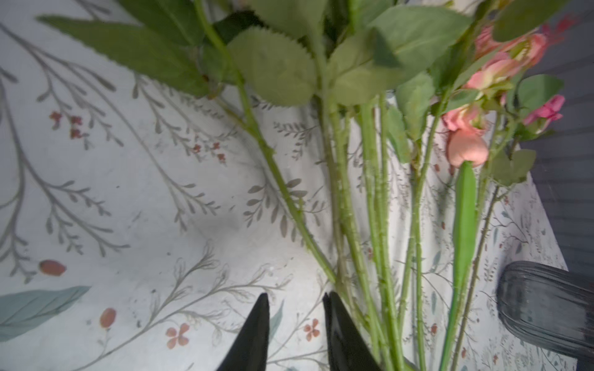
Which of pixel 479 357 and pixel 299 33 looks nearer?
pixel 299 33

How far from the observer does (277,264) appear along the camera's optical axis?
13.8 cm

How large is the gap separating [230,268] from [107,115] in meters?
0.095

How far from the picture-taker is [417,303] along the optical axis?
0.205 metres

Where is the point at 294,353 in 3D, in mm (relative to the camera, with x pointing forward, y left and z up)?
(143, 2, -107)

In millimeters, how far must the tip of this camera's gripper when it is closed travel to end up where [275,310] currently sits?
51

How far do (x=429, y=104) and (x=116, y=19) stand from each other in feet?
0.755

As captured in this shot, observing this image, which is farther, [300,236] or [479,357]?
[479,357]

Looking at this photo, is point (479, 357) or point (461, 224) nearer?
point (461, 224)

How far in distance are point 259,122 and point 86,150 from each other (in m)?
0.085

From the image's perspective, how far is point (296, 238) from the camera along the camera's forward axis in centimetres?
14.5

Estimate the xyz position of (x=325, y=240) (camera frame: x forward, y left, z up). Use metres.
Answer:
(0.157, -0.021, -0.039)

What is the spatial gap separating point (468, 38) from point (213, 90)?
0.231 m

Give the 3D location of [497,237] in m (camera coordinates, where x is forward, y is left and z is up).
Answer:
(0.307, -0.296, -0.071)

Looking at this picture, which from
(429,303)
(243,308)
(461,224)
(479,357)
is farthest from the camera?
(479,357)

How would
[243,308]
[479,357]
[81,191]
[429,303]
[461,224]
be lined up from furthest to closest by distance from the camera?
[479,357], [429,303], [461,224], [243,308], [81,191]

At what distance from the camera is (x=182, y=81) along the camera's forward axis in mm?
107

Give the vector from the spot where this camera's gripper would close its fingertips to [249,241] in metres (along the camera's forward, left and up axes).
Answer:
(0.035, 0.029, 0.019)

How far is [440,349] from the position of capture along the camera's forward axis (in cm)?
22.7

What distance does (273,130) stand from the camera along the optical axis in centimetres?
13.8

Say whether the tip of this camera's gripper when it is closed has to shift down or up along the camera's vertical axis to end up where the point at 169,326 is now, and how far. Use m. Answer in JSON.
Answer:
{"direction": "down", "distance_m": 0.018}

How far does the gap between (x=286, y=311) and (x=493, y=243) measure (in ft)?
1.091

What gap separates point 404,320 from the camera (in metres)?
0.200

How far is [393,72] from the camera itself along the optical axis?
0.098 metres

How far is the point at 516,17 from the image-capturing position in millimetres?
163

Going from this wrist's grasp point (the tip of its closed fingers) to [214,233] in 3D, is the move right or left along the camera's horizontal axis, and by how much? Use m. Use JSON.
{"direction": "left", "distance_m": 0.047}

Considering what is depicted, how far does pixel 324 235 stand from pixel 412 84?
14.7 cm
